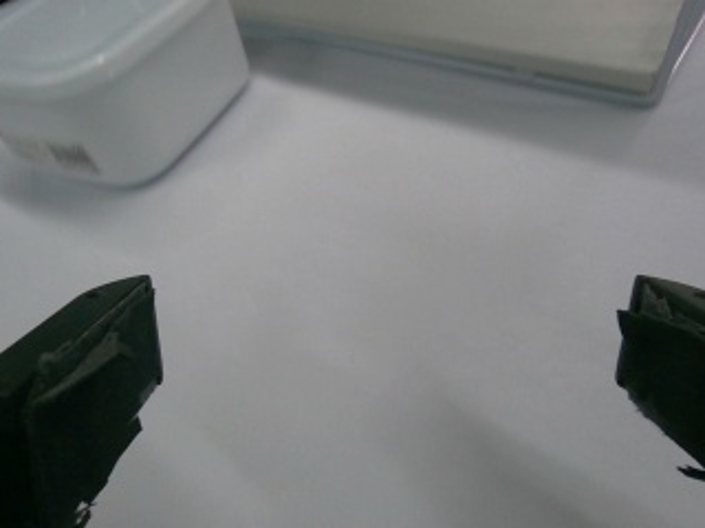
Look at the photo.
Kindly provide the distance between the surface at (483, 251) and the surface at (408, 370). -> About 5.5 cm, straight-line.
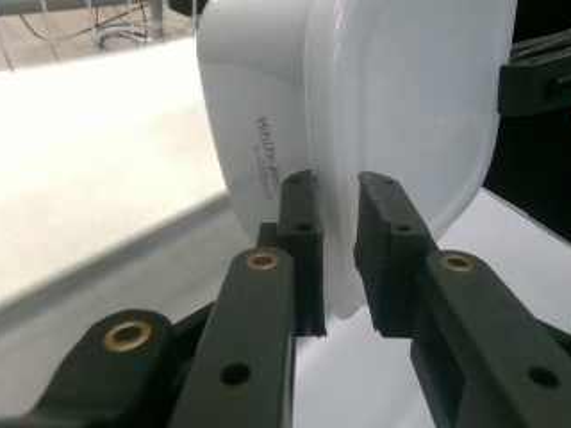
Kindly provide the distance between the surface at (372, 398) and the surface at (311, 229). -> About 30.9 cm, straight-line.
